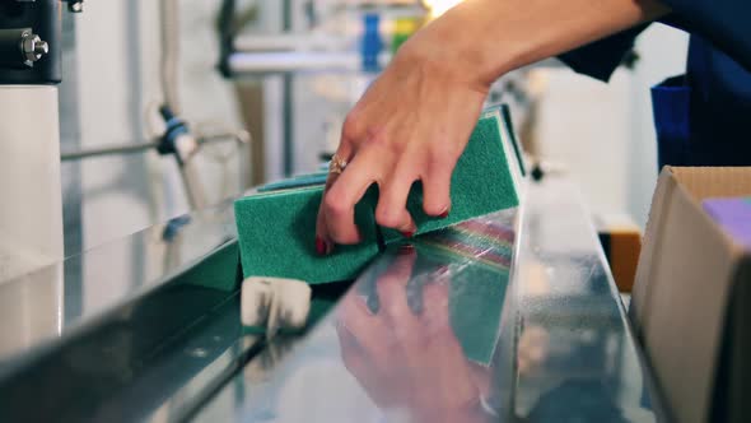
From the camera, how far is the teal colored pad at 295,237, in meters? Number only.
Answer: 0.691
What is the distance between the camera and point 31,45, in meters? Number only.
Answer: 0.650
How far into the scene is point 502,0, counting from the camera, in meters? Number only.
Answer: 0.642
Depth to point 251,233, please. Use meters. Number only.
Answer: 0.690
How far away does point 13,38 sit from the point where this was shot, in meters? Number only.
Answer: 0.645
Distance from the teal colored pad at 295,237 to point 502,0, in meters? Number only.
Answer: 0.194
